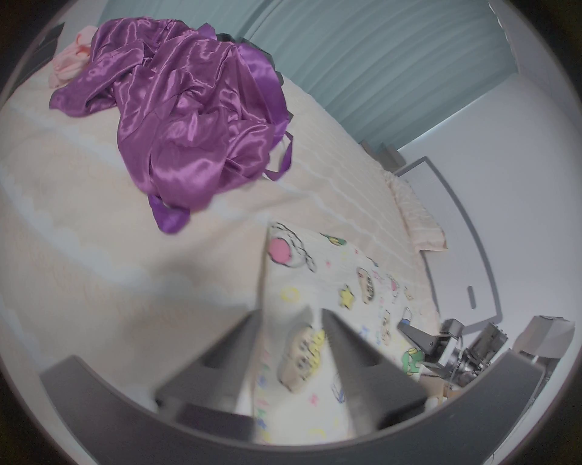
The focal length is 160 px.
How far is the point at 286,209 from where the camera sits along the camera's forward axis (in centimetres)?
18.2

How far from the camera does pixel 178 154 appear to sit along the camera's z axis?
90 millimetres

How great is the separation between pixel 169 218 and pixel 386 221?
0.59 meters

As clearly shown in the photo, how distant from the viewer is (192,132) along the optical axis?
103mm

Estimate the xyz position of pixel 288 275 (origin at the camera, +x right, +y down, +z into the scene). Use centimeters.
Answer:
(-0.2, 3.3, 11.9)

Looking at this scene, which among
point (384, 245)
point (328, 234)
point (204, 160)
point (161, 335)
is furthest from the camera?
point (384, 245)

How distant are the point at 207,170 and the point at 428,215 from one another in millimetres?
1360

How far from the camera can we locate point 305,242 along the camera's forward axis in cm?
14.6

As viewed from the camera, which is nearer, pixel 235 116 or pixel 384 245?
pixel 235 116

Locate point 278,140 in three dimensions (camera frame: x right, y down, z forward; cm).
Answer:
(-1.6, -12.5, 19.6)

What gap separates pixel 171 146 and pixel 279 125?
15.6cm

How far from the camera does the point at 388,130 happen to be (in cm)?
127.1

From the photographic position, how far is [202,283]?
3.80 inches

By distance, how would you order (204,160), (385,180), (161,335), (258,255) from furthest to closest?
(385,180), (258,255), (204,160), (161,335)

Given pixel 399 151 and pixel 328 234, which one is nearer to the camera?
pixel 328 234

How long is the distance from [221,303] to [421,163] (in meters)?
1.80

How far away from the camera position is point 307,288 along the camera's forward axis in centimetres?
11.8

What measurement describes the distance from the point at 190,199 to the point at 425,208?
1.51 m

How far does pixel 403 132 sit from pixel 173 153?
6.558ft

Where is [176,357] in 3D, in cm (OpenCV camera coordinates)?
(-6.8, 7.5, 6.5)

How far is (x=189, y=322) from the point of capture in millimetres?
80

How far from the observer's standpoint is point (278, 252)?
12.8cm

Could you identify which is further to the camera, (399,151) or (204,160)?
(399,151)
